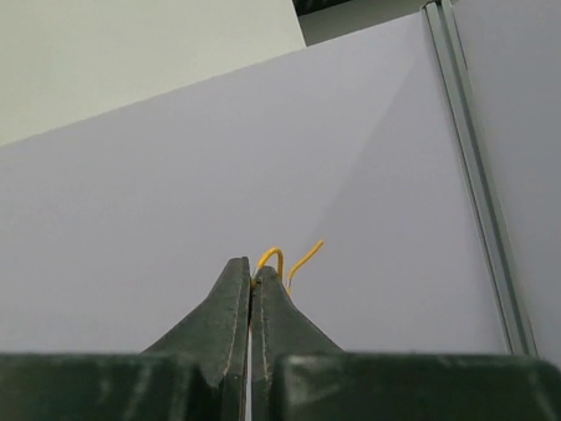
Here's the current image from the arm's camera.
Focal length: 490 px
> In this picture, how far from the camera is the point at column 246, row 57?
1146 millimetres
> Estimate how far from the lens the point at column 555, row 222 is.
613 millimetres
> How far is the point at column 223, row 300 from where the picture was taken?
107 millimetres
> i need the depth for the point at column 184, row 57
1133 millimetres
> How much greater is the camera distance to the point at column 45, row 18 than to the point at column 136, row 259?
357 millimetres
